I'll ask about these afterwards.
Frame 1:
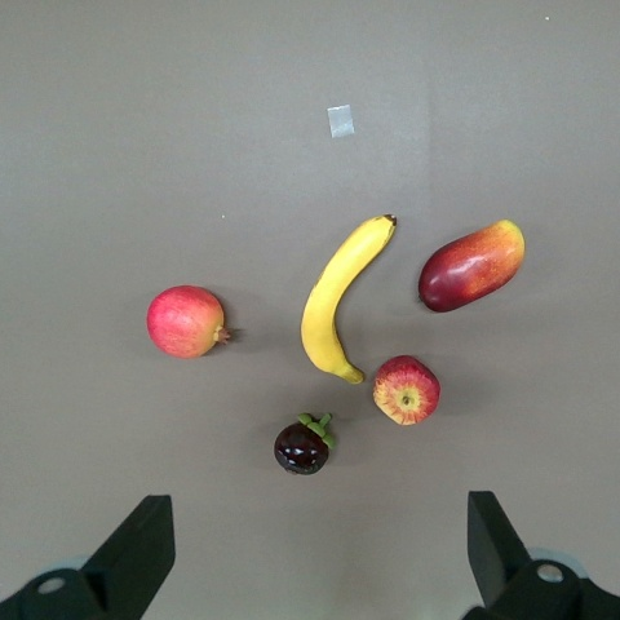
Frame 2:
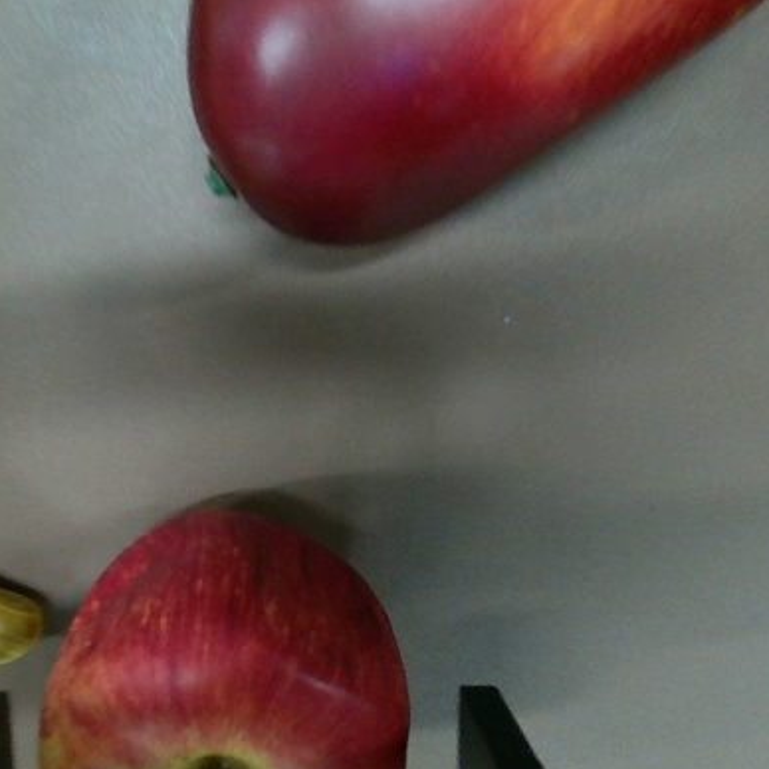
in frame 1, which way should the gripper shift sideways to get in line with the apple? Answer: right
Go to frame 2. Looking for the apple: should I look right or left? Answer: left
